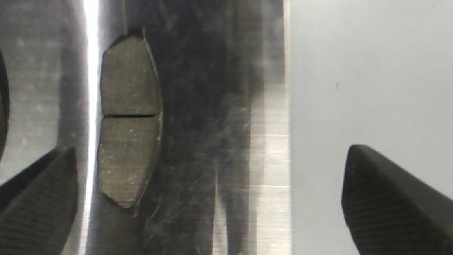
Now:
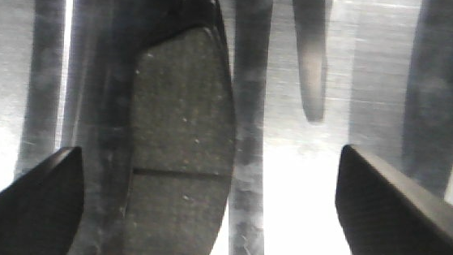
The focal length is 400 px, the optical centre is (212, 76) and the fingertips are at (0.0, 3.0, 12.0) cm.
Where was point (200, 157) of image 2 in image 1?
[137, 105]
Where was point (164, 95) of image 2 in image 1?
[117, 72]
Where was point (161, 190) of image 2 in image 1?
[117, 127]
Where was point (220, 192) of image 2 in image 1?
[150, 125]
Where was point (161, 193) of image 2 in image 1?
[117, 129]
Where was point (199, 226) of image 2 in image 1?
[139, 148]
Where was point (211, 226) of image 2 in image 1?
[146, 147]
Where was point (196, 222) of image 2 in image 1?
[137, 146]
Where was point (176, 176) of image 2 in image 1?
[125, 117]
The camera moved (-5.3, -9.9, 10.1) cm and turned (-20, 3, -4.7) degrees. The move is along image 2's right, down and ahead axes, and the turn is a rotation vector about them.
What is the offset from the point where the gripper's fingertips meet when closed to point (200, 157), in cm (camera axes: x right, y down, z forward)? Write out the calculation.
Same point in image 1: (137, 105)
Lens distortion: small
Without the rotation = (137, 105) rotated by (20, -3, 4.7) degrees = (115, -46)
Disparity in y = -46 - 157 = -203 px
Pixels from centre = -46 - 76 = -122 px
Depth = (focal length * move down - pixels from centre * move ahead) / disparity = (400 * (-9.9) - (-122) * 10.1) / (-203) = (-3960 - (-1232.2)) / (-203) = -2727.8 / (-203) = 13.4 cm
Right of the camera = (x - centre x) * depth / focal length = (200 - 212) * 13.4 / 400 = -0.4 cm
Down from the camera = (y - centre y) * depth / focal length = (157 - 76) * 13.4 / 400 = 2.7 cm
From the fingertips = (right, down, depth) - fingertips = (-0.4, 2.7, 13.4) - (0.0, 3.0, 12.0) = (-0.4, -0.3, 1.4) cm
Is that point where the fingertips would close? maybe
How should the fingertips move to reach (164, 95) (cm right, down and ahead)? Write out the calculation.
Same point in image 1: (117, 72)
Lens distortion: small
Without the rotation = (117, 72) rotated by (20, -3, 4.7) degrees = (93, -85)
Disparity in y = -85 - 95 = -180 px
Pixels from centre = -85 - 76 = -161 px
Depth = (focal length * move down - pixels from centre * move ahead) / disparity = (400 * (-9.9) - (-161) * 10.1) / (-180) = (-3960 - (-1626.1)) / (-180) = -2333.9 / (-180) = 13.0 cm
Right of the camera = (x - centre x) * depth / focal length = (164 - 212) * 13.0 / 400 = -1.6 cm
Down from the camera = (y - centre y) * depth / focal length = (95 - 76) * 13.0 / 400 = 0.6 cm
From the fingertips = (right, down, depth) - fingertips = (-1.6, 0.6, 13.0) - (0.0, 3.0, 12.0) = (-1.6, -2.4, 1.0) cm
Is that point where the fingertips would close? no
